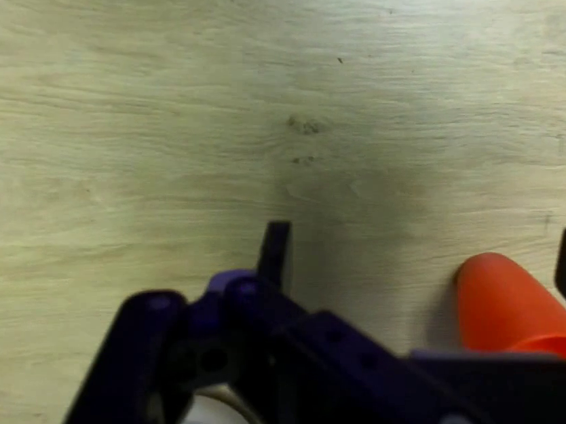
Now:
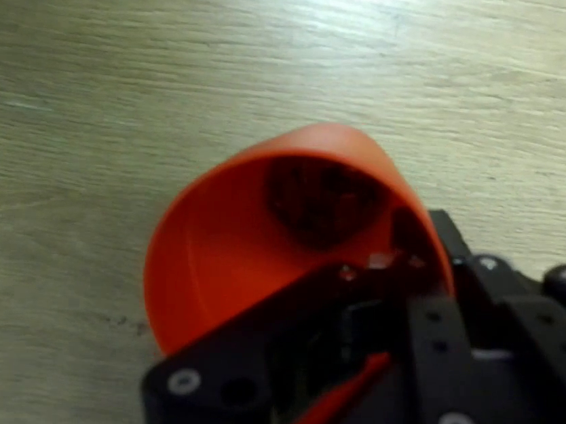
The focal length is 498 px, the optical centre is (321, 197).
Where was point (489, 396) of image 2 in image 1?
on the gripper
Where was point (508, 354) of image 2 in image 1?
on the gripper
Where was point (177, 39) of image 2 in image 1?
[404, 262]
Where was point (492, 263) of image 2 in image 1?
on the gripper
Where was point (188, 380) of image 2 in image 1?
on the gripper
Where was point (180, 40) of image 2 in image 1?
[406, 262]
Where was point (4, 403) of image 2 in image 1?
out of view
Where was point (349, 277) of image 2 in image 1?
on the gripper
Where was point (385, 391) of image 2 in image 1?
on the gripper
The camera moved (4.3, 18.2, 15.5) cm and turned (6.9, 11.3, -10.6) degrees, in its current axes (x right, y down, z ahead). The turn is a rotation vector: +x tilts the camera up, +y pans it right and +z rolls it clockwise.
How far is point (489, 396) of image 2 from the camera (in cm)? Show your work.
Match in image 1: it moves with the camera, so can't triangulate
Depth by eye ≈ 7.8 cm
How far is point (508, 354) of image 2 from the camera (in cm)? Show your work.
Match in image 1: it moves with the camera, so can't triangulate
Depth by eye ≈ 9.7 cm
